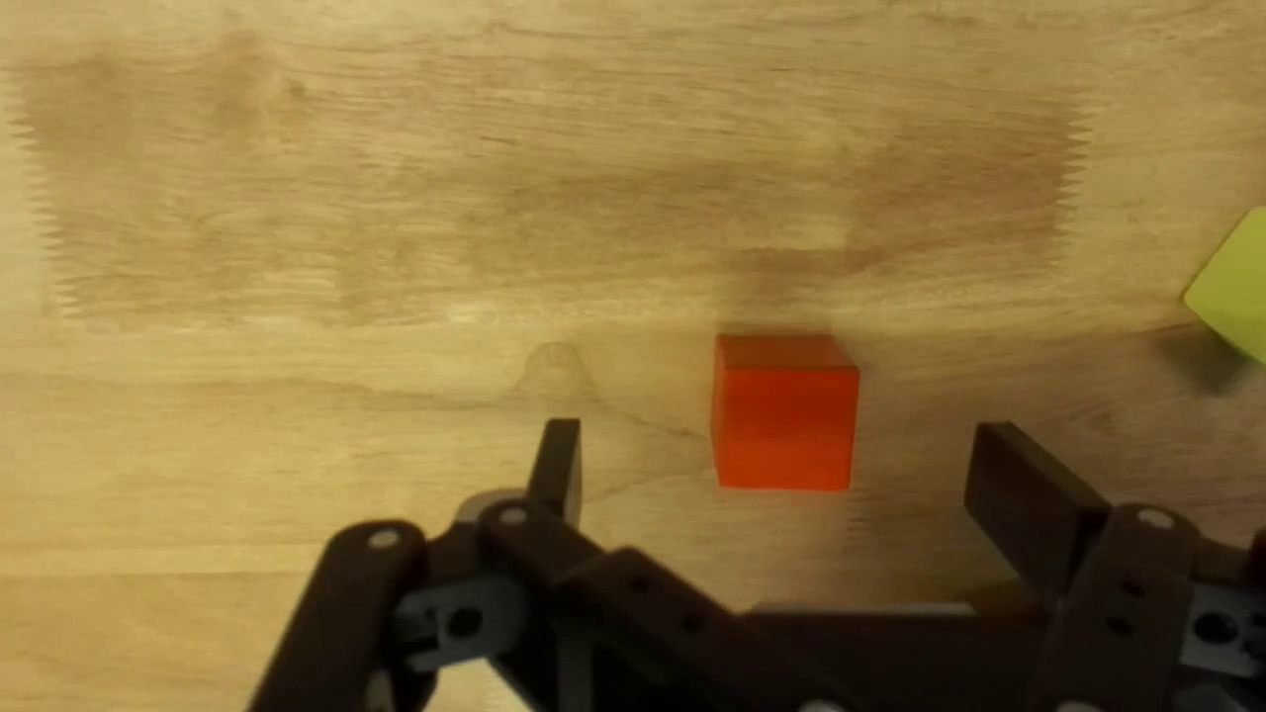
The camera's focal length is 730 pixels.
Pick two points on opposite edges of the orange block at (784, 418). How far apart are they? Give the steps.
Real size ≈ 4.3 cm
Edges: (781, 489), (788, 332)
Size in the image = √((788 − 781)² + (489 − 332)²) = 157 px
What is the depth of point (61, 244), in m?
0.197
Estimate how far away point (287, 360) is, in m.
0.205
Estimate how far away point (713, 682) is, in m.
0.073
